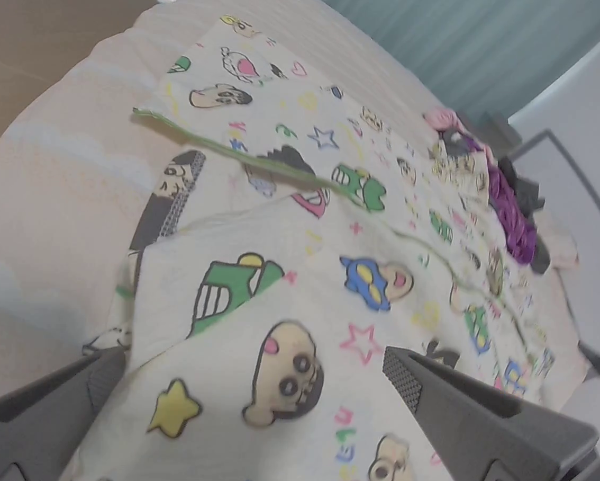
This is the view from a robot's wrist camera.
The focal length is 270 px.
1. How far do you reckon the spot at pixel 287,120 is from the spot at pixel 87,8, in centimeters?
129.4 cm
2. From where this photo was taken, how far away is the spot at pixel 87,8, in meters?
0.681 m
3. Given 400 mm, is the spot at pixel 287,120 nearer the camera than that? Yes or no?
yes
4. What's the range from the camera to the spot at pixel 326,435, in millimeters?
104 mm
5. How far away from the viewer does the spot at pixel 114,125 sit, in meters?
0.121 m
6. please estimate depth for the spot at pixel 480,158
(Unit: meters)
0.477 m
